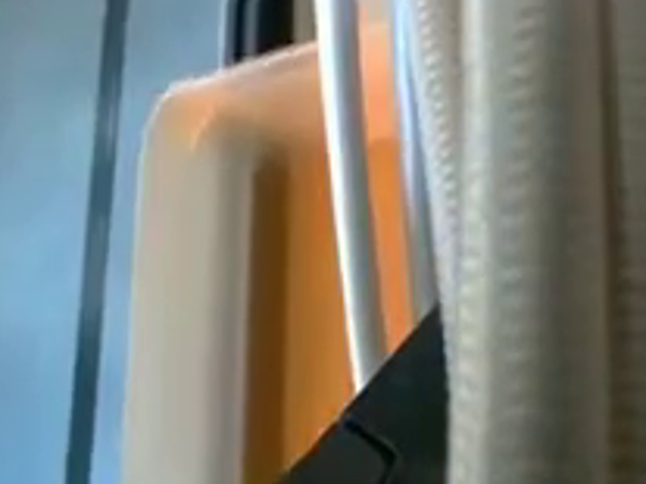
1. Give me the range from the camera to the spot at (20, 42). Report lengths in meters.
Depth: 2.418m.
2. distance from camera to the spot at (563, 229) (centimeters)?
6.3cm or so.
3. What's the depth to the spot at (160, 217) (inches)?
The depth is 14.3in.
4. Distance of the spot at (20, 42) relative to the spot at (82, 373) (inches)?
About 33.7in.
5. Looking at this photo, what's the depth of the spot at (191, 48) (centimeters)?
Estimated at 197.5cm.
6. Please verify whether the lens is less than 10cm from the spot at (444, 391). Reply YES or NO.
YES
